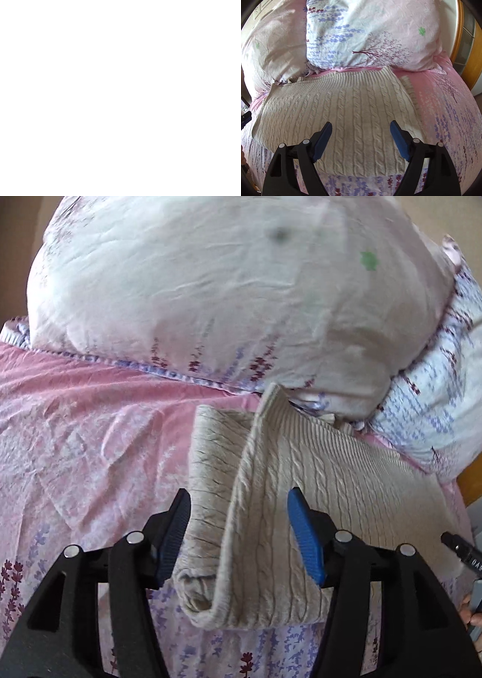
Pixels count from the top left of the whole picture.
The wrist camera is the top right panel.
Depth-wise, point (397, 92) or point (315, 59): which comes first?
Point (397, 92) is closer.
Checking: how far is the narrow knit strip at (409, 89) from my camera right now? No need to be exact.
162mm from the camera.
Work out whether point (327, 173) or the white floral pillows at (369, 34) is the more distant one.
The white floral pillows at (369, 34) sits farther back.
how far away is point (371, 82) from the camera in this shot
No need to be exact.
I'd say 194mm.
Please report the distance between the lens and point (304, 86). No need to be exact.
220mm or so.
